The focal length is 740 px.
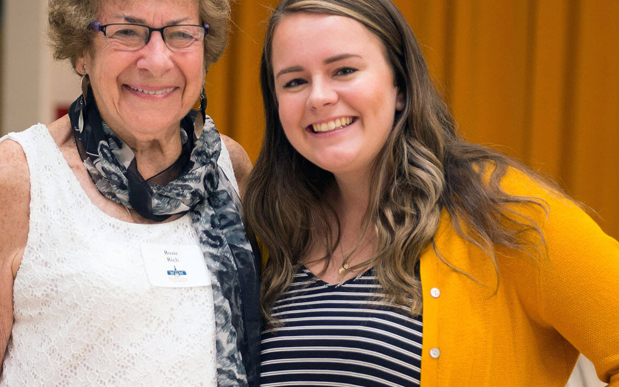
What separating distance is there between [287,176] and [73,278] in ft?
2.04

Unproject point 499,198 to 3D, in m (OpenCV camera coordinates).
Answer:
(0.41, 0.01, 1.61)

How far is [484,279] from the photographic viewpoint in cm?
162

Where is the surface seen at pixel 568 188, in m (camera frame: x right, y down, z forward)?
(1.50, -0.03, 4.36)

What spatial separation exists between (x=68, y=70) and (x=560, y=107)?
2.94 metres

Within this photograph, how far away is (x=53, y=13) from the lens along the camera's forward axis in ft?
5.63

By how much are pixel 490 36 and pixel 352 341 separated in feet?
10.5

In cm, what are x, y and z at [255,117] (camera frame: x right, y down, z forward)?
(-36, -50, 488)

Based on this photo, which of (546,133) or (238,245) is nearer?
(238,245)

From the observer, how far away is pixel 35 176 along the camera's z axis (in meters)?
1.57

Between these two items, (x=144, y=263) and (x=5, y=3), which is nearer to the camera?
(x=144, y=263)

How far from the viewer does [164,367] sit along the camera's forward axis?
1.59 m

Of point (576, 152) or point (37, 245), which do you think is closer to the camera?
point (37, 245)

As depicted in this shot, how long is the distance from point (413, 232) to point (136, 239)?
62 centimetres

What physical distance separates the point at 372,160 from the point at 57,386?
2.85 feet

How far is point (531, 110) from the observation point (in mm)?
4338

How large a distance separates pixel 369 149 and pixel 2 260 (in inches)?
32.7

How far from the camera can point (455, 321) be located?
159 centimetres

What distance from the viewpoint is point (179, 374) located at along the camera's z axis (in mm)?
1601

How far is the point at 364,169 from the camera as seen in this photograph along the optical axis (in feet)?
5.94

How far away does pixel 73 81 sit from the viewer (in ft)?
15.3
